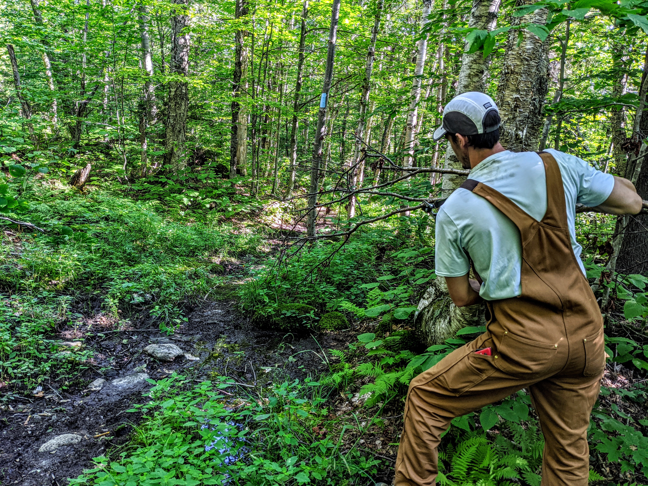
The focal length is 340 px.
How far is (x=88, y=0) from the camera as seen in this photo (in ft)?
49.4

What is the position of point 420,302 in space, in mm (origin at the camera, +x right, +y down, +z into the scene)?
(1005, 620, 3600)

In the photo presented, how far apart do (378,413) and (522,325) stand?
178 centimetres

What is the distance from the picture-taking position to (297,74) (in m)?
13.8

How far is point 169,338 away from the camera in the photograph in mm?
4801

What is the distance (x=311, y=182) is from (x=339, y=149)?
75.5ft

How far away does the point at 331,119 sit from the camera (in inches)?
741

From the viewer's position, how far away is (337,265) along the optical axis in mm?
6184

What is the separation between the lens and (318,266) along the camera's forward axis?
4164mm

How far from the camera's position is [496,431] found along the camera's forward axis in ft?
8.93

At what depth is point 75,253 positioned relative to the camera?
5918mm

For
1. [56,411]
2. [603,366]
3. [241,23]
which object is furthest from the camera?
[241,23]

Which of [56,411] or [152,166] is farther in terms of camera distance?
[152,166]

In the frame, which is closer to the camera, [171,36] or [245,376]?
[245,376]

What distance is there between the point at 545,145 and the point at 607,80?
4.94 feet

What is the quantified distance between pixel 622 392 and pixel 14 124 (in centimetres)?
1237

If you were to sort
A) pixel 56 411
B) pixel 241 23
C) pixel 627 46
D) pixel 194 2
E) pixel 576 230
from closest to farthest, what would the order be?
pixel 56 411 → pixel 627 46 → pixel 576 230 → pixel 241 23 → pixel 194 2

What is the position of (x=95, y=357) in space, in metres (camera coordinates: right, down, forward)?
(-2.78, 1.39, 4.18)

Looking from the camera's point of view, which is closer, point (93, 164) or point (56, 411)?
point (56, 411)

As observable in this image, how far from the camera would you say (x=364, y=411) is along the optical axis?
318 centimetres

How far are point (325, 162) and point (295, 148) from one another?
9118mm

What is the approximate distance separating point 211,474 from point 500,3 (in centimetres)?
504

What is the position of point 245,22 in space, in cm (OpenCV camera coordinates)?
(-232, -645, 1009)
